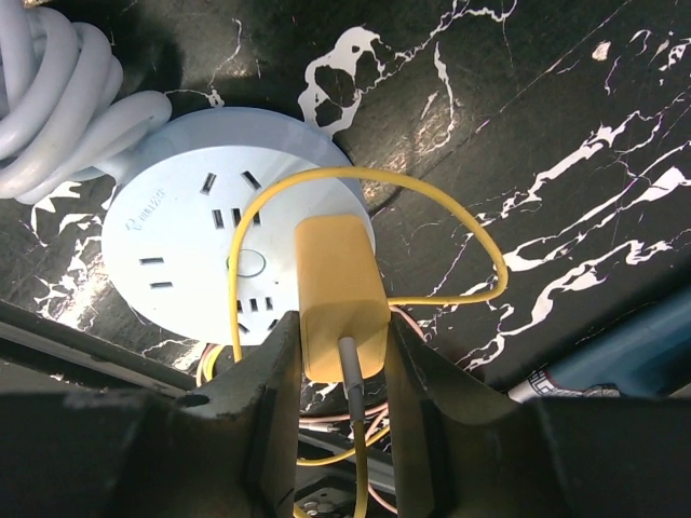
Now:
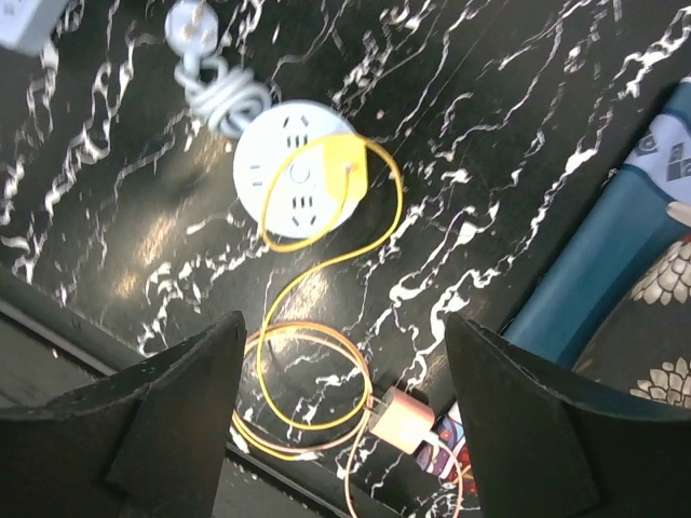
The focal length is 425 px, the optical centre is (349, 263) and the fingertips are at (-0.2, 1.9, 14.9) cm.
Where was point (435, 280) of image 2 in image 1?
[574, 248]
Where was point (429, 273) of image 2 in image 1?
[570, 239]
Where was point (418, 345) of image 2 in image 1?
[504, 326]
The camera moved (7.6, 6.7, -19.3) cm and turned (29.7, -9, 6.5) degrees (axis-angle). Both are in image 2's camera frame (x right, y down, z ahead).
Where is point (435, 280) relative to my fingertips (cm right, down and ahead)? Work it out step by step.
Match in image 1: (574, 248)
Lens distortion: small
With the camera's turn undone = (574, 248) rotated by (-29.7, 9, -6.5) degrees = (713, 460)
Parallax in x = 713 - 435 = 278 px
Pixels from centre = 713 - 349 = 364 px
Depth = (focal length * move right - pixels from centre * move ahead) / parallax = (425 * 7.6 - 364 * (-19.3)) / 278 = (3230 - (-7025.2)) / 278 = 10255.2 / 278 = 36.9 cm
Right of the camera = (x - centre x) * depth / focal length = (435 - 349) * 36.9 / 425 = 7.5 cm
Down from the camera = (y - centre y) * depth / focal length = (280 - 263) * 36.9 / 425 = 1.5 cm
Offset = (right, down, depth) - fingertips = (7.5, 1.5, 36.9) - (-0.2, 1.9, 14.9) = (7.7, -0.4, 22.0) cm
Between the fingers? no
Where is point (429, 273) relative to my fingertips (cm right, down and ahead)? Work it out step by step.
Match in image 1: (570, 239)
Lens distortion: small
With the camera's turn undone = (570, 239) rotated by (-29.7, 9, -6.5) degrees = (703, 448)
Parallax in x = 703 - 429 = 274 px
Pixels from centre = 703 - 349 = 354 px
Depth = (focal length * move right - pixels from centre * move ahead) / parallax = (425 * 7.6 - 354 * (-19.3)) / 274 = (3230 - (-6832.2)) / 274 = 10062.2 / 274 = 36.7 cm
Right of the camera = (x - centre x) * depth / focal length = (429 - 349) * 36.7 / 425 = 6.9 cm
Down from the camera = (y - centre y) * depth / focal length = (273 - 263) * 36.7 / 425 = 0.9 cm
Offset = (right, down, depth) - fingertips = (6.9, 0.9, 36.7) - (-0.2, 1.9, 14.9) = (7.1, -1.0, 21.8) cm
Between the fingers? no
